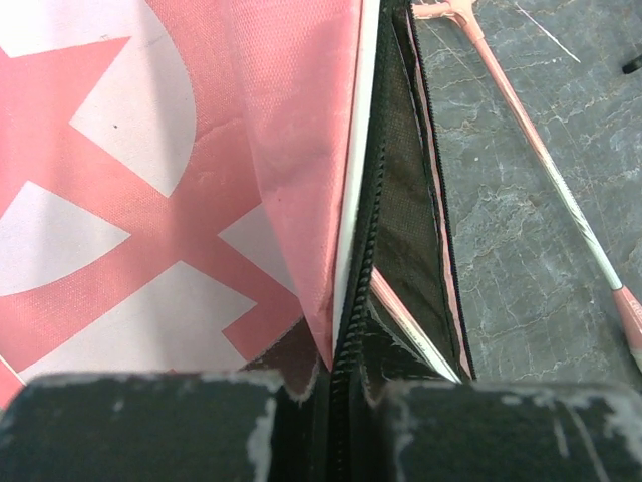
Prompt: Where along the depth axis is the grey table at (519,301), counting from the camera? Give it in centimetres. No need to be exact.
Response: It's about 26 cm away.

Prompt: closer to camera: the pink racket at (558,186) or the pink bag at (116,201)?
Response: The pink bag is nearer.

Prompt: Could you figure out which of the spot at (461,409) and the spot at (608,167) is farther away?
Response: The spot at (608,167), it's more distant.

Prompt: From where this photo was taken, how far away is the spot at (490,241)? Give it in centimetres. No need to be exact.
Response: Approximately 26 cm.

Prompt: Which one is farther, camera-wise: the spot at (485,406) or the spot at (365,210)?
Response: The spot at (365,210) is further.

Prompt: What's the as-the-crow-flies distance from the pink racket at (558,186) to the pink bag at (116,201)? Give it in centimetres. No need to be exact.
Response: Roughly 27 cm.

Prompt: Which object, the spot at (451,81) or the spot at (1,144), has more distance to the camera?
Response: The farther one is the spot at (451,81).

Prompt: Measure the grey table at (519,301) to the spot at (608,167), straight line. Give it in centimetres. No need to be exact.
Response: Estimated: 14 cm.

